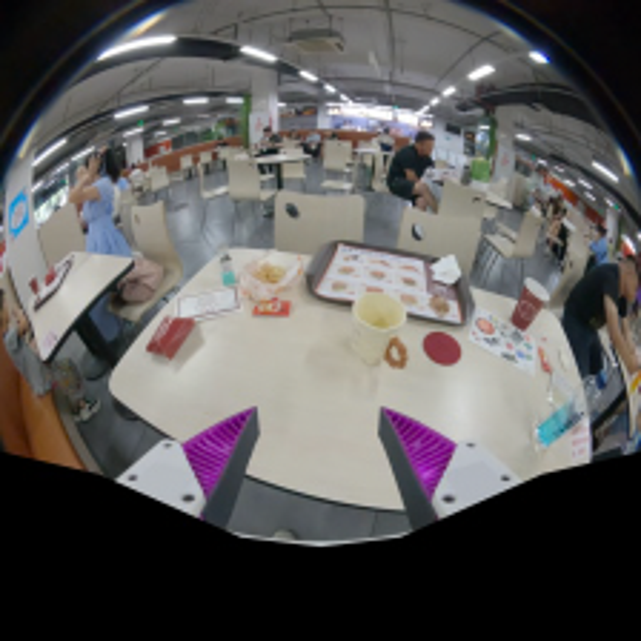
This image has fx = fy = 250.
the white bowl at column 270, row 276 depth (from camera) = 58.6 cm
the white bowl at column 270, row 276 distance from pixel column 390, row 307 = 29.8 cm
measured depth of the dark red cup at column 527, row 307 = 47.3 cm
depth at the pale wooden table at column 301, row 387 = 41.6 cm
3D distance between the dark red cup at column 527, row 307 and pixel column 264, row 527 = 121.4 cm
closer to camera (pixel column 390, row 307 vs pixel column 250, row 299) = pixel column 390, row 307
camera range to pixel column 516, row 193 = 427.2 cm
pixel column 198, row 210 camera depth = 330.9 cm
